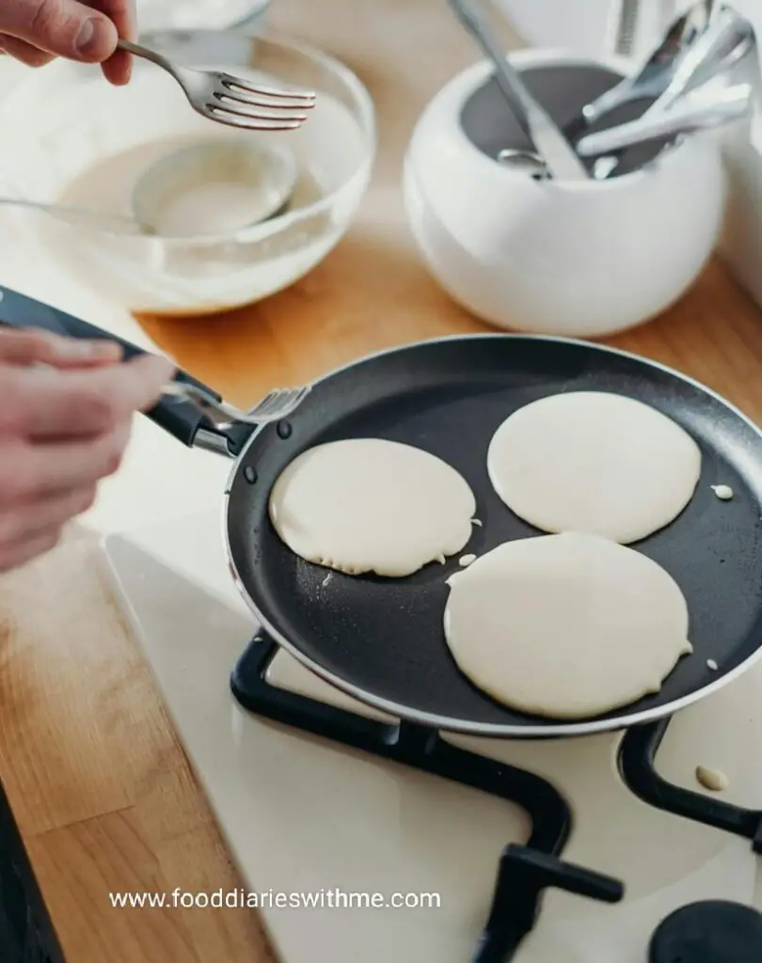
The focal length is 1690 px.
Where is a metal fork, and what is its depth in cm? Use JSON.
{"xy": [233, 96], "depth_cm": 81.3}
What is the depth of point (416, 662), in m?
0.72
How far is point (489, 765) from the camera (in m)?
0.69
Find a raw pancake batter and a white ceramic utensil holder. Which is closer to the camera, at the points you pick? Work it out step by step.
Raw pancake batter: at (565, 625), depth ≈ 71.6 cm
White ceramic utensil holder: at (554, 219), depth ≈ 81.3 cm
Compare the depths: 71.6 < 81.3
Closer to the camera: raw pancake batter
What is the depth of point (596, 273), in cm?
82.7
